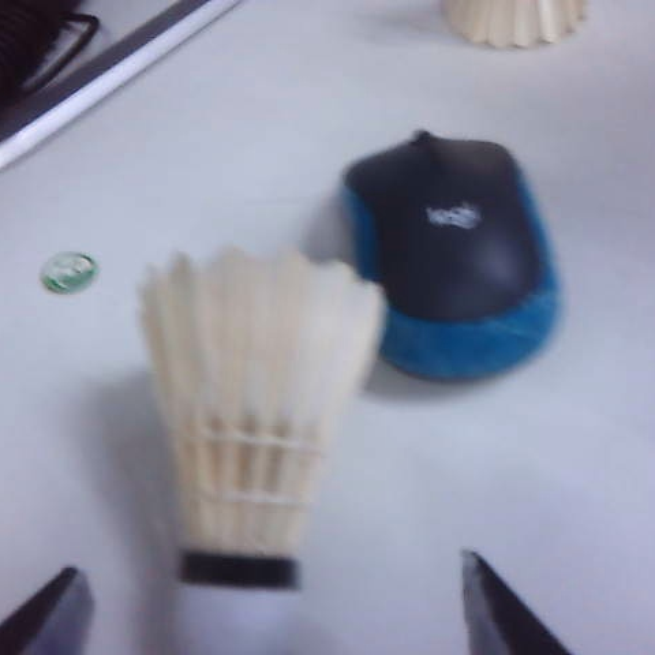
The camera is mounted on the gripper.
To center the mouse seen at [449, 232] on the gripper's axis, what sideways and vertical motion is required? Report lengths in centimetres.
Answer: 3.9 cm right / 2.3 cm up.
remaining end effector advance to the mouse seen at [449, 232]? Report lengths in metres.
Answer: 0.090 m.
